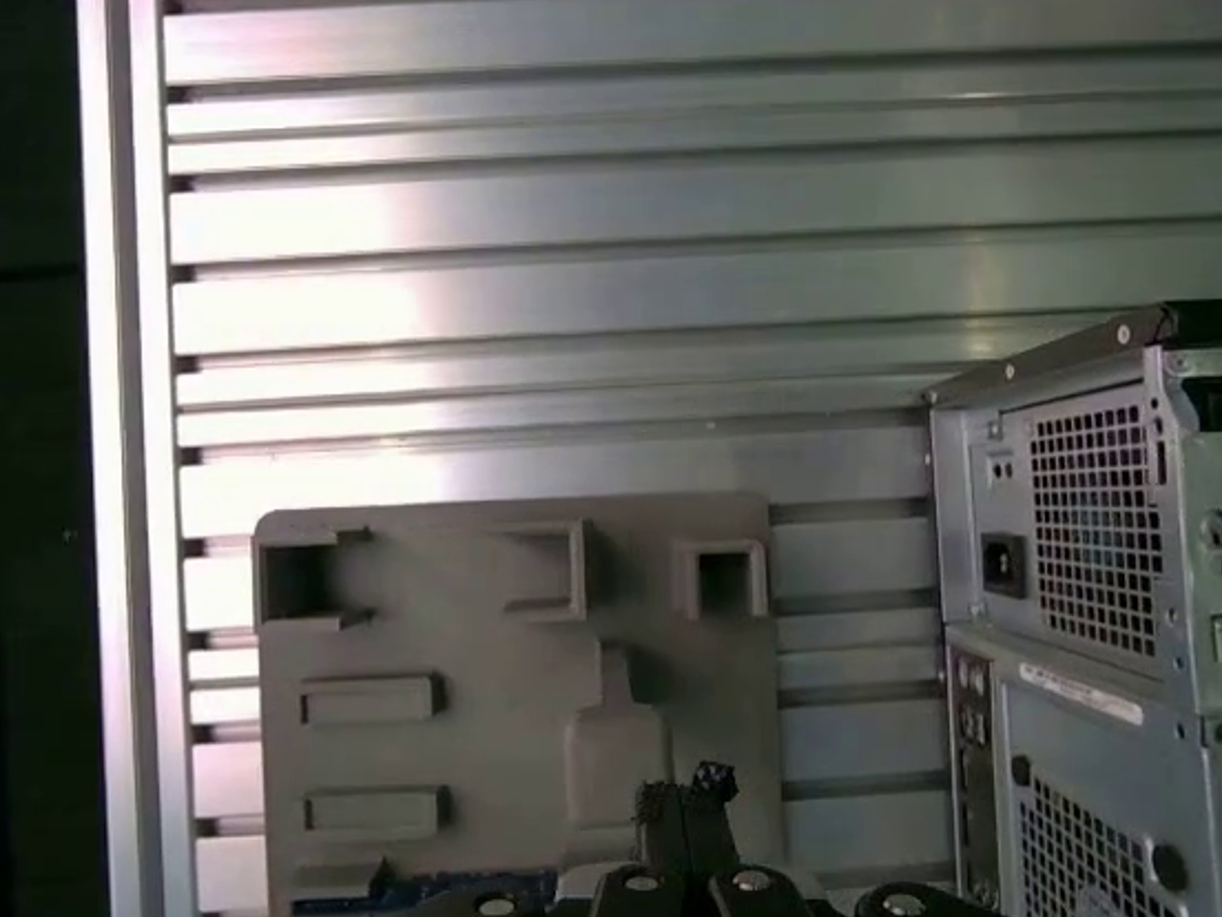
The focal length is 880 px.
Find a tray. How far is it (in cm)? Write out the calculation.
Pixel: (494, 687)
Opposite edges: (262, 738), (775, 711)
Size in the image = √((775 - 262)² + (738 - 711)²) = 514 px
Physical size ≈ 21.6 cm
Depth = focal length × physical size / size in the image = 880 × 21.6 / 514 = 37.0 cm
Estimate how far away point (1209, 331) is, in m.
0.22
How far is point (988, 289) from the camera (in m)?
0.39
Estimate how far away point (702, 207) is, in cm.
38.4
